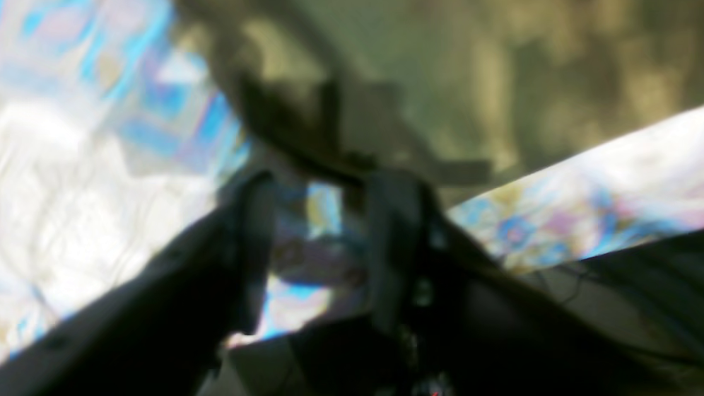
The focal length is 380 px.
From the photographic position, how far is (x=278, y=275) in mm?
167

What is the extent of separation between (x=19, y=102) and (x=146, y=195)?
5.3cm

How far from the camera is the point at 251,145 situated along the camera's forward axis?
0.149m

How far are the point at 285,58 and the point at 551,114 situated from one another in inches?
4.16

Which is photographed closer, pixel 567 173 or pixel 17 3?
pixel 17 3

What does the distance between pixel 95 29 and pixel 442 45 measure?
4.74 inches

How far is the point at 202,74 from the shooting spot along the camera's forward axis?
0.138m

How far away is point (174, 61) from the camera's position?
0.135 meters

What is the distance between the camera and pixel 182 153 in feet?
0.482

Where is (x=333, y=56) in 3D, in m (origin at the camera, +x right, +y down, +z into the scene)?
(-0.007, -0.051, 0.141)

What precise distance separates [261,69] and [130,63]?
0.150ft

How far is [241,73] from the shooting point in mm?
139

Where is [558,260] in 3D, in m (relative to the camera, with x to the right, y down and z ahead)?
(0.097, 0.030, 0.185)

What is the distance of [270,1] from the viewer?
0.433 ft

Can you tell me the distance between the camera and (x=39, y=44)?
0.421 feet

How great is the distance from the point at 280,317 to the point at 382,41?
0.120m

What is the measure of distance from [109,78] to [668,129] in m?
0.219

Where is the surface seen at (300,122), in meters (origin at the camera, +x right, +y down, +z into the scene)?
(-0.020, -0.029, 0.149)

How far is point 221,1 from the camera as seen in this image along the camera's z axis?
0.426 ft
